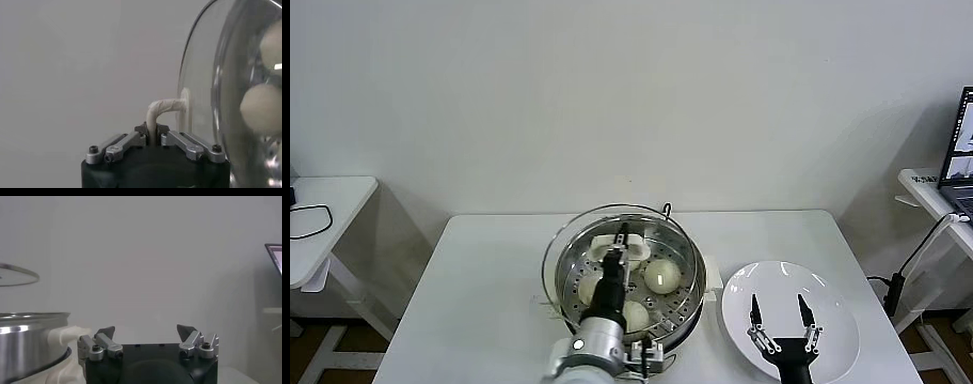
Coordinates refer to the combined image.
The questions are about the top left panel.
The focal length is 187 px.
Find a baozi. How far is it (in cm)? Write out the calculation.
Location: (263, 109)
Edge pixels: (265, 83), (265, 136)
Span in the image = 136 - 83 = 53 px
Real span ≈ 7.6 cm
Depth = focal length · real span / span in the image = 187 · 7.6 / 53 = 26.8 cm
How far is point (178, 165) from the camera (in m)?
0.14
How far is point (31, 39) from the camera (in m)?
0.53
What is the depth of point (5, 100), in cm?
52.5
